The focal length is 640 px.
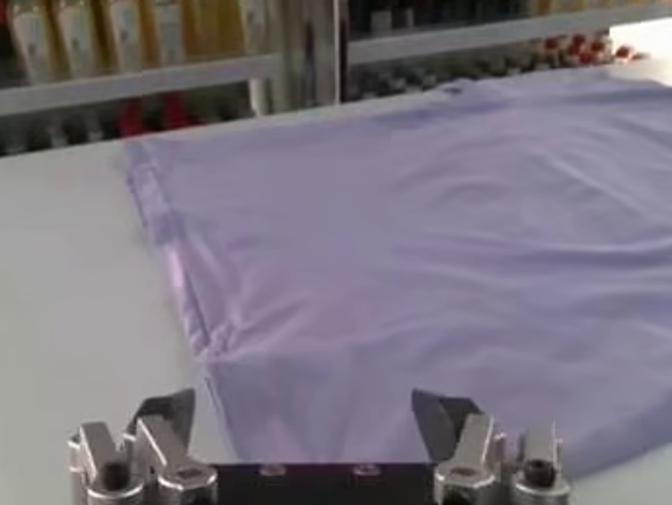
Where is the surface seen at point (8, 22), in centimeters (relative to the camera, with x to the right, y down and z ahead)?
(-50.9, -35.7, 94.5)

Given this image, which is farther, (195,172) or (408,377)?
(195,172)

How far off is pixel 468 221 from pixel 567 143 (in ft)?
0.56

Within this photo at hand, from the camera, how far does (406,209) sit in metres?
0.46

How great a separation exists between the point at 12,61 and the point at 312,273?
83.8 cm

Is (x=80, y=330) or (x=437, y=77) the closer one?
(x=80, y=330)

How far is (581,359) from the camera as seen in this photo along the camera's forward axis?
319 millimetres

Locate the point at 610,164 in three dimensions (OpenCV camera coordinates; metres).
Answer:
(0.210, -0.068, 0.521)

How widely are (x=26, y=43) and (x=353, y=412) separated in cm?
92.2

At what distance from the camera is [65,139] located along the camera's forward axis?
1.15 m

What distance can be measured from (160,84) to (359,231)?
74.1 cm

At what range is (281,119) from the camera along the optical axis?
613 mm

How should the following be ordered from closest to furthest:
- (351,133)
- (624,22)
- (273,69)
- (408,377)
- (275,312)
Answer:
1. (408,377)
2. (275,312)
3. (351,133)
4. (273,69)
5. (624,22)

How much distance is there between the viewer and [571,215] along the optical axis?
44.8 cm

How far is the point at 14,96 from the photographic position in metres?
0.96

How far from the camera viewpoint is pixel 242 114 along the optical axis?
128.7 centimetres

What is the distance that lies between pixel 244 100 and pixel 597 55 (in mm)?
795

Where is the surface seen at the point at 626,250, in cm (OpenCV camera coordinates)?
(17.2, -0.1, 40.3)

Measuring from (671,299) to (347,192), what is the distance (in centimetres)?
21.7

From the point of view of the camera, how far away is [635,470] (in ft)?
0.87

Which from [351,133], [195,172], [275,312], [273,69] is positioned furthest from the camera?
[273,69]

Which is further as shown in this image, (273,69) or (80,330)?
(273,69)

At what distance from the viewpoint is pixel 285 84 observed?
1.14 metres
